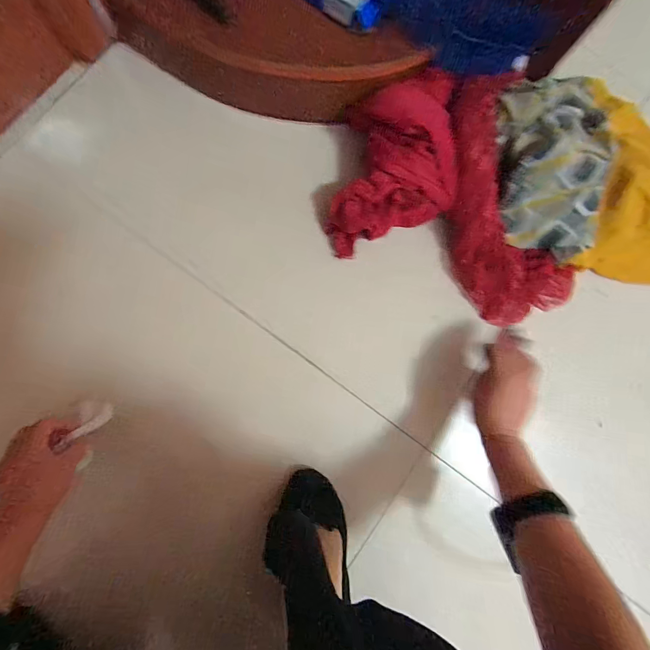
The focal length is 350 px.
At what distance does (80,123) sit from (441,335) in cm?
71.8

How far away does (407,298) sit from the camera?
598 mm

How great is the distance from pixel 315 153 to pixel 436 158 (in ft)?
0.674

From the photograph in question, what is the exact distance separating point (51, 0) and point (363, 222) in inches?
21.50

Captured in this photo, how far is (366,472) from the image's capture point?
22.03 inches

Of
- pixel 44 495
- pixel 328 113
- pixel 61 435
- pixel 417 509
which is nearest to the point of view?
pixel 44 495

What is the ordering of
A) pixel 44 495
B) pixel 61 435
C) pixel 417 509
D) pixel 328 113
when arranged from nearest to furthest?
pixel 44 495, pixel 61 435, pixel 417 509, pixel 328 113

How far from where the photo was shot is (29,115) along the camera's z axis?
1.820 feet

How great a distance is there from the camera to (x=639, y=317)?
0.625 metres

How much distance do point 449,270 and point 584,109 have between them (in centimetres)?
31.8

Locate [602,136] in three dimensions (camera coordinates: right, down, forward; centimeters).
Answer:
(43.4, -29.4, 54.4)

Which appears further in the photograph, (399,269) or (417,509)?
(399,269)

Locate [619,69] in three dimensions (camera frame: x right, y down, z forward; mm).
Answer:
(733, -637, 867)

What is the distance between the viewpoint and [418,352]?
1.900 ft

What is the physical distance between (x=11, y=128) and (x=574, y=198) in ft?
2.906

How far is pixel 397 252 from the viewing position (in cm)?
60.3

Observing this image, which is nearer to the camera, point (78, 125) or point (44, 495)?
point (44, 495)

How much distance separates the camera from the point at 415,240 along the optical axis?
588 mm

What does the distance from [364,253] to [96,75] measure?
1.779ft

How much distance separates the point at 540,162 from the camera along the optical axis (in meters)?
0.533

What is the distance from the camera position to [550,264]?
541mm

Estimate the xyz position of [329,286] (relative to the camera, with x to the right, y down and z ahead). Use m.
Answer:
(0.009, -0.070, 0.639)

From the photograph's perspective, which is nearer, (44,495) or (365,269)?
(44,495)
